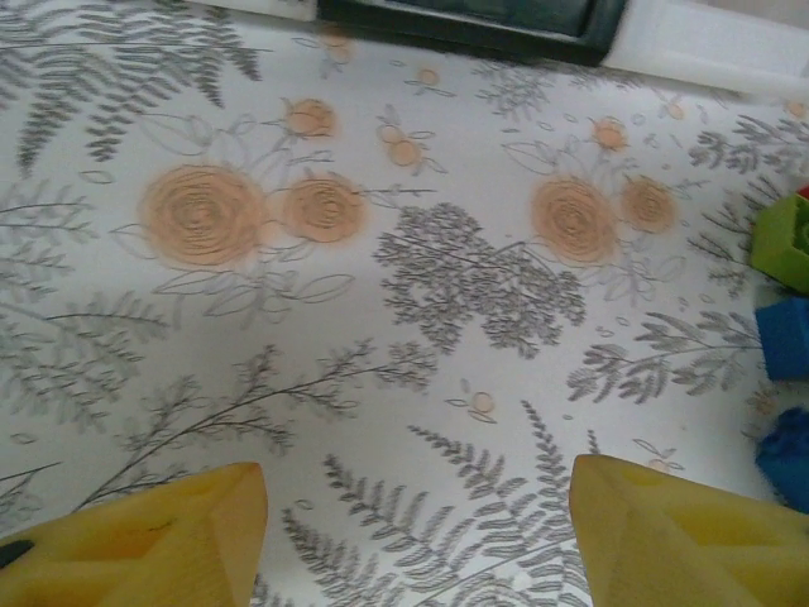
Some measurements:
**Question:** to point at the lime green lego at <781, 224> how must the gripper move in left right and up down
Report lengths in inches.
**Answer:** 6.5 in right, 0.4 in up

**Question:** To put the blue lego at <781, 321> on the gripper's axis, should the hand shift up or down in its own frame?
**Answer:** down

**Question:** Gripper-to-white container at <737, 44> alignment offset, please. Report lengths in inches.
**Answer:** 5.6 in right, 3.2 in up

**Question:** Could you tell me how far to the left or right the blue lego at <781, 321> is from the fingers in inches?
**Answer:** 6.2 in right

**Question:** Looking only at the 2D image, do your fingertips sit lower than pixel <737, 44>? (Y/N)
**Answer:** Y

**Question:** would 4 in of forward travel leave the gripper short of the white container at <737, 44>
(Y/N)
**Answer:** Y

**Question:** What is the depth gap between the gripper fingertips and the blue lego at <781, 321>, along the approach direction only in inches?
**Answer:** 4.5 in

